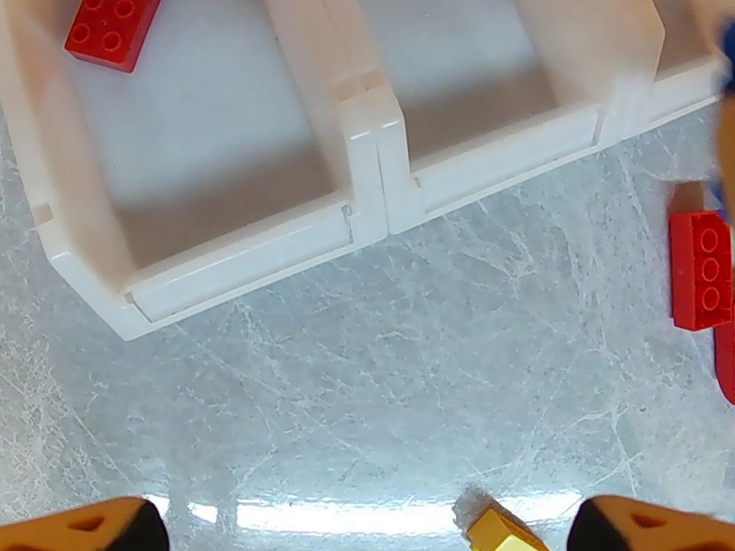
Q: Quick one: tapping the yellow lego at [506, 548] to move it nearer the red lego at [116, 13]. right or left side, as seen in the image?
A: Right.
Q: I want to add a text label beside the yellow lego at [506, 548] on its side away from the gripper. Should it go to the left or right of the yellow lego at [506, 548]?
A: Right.
